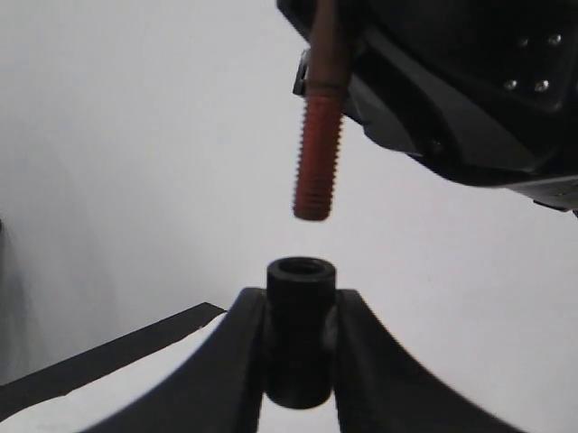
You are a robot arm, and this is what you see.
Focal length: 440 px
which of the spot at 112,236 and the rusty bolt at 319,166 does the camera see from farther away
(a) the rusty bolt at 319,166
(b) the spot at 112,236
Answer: b
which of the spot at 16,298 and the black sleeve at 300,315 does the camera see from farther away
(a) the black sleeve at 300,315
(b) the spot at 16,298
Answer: b
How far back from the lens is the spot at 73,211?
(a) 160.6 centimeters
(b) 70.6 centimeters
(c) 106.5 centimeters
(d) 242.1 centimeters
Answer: c
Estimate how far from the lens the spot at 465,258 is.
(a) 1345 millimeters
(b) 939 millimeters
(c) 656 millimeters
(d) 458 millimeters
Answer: c
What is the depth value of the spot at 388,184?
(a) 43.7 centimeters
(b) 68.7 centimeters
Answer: b
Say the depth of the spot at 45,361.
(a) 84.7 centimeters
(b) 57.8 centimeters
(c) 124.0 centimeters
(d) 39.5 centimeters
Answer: c
